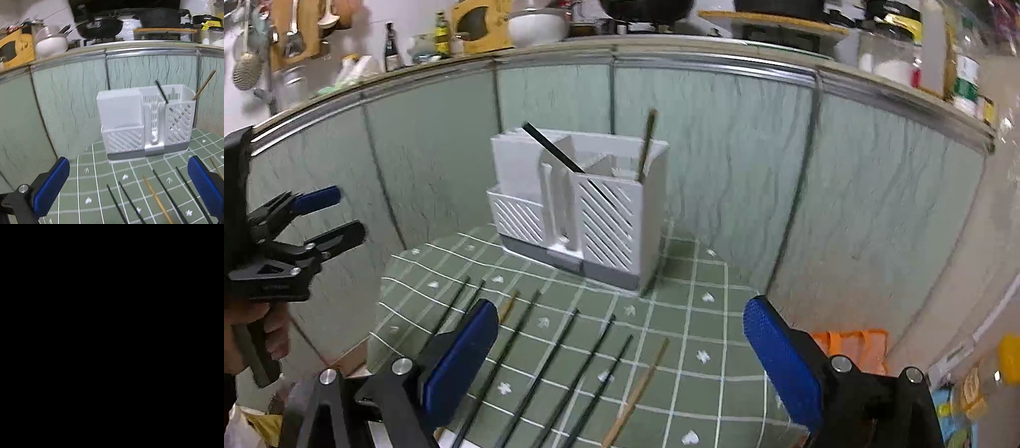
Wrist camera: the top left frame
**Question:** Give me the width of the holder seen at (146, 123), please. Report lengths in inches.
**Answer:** In reality, the holder seen at (146, 123) is 9.4 in wide.

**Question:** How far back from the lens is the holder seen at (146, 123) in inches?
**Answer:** The photo places the holder seen at (146, 123) at a depth of 13.6 in.

